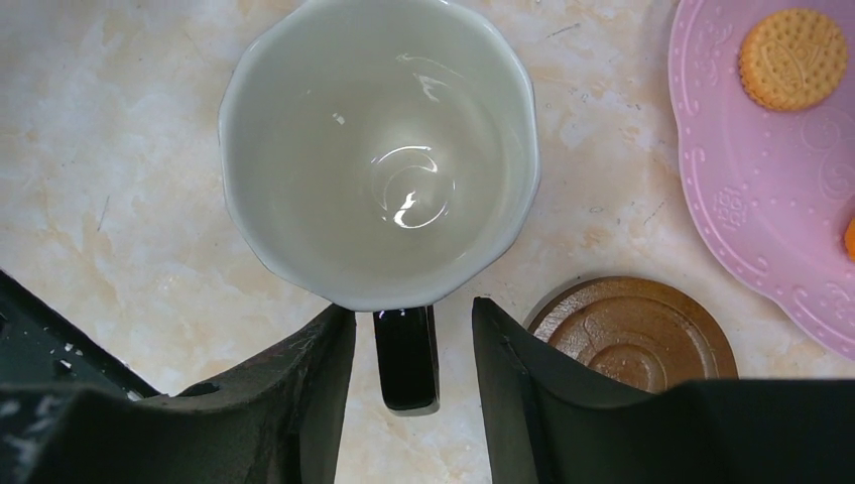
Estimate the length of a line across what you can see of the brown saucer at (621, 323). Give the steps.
Real size ≈ 9.6 cm
Edges: (557, 297), (736, 372)
Size in the image = √((736 − 557)² + (372 − 297)²) = 194 px
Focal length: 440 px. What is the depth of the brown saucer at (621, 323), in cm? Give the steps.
Distance from the camera = focal length × real size / size in the image = 440 × 9.6 / 194 = 21.8 cm
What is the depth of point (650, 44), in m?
0.226
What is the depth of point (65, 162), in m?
0.236
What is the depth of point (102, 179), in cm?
23.6
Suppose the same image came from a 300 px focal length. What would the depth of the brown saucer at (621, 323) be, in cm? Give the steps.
Distance from the camera = focal length × real size / size in the image = 300 × 9.6 / 194 = 14.8 cm
